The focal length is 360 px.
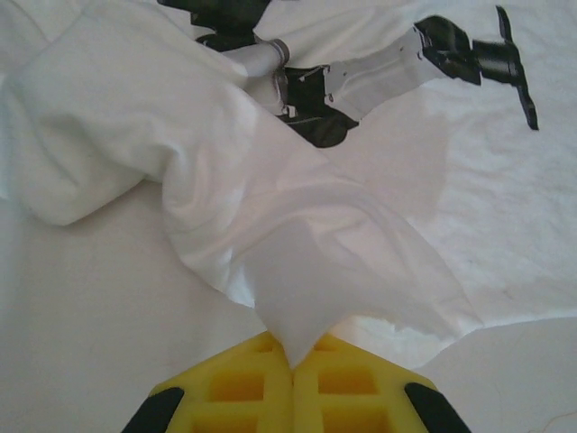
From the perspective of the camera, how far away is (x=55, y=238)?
19.5cm

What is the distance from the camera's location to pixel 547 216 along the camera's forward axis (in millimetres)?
263

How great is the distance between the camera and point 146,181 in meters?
0.212

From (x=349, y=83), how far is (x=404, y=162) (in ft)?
0.229

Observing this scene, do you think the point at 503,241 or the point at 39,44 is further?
the point at 503,241

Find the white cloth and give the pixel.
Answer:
(298,280)

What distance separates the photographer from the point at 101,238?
19.9 centimetres

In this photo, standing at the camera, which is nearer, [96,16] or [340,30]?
[96,16]

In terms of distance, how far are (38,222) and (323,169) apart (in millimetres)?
162

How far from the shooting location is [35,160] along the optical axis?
18.1cm

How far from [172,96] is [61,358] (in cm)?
14.7

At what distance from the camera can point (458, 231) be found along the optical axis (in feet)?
0.805

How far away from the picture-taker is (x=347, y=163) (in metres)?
0.241

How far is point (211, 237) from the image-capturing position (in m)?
0.180

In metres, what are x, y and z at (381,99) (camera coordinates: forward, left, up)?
(0.258, -0.068, 0.085)

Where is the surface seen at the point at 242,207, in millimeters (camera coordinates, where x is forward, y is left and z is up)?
(178, 23, 5)

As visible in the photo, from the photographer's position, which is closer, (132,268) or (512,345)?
(132,268)

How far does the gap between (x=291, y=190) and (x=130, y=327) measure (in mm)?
115
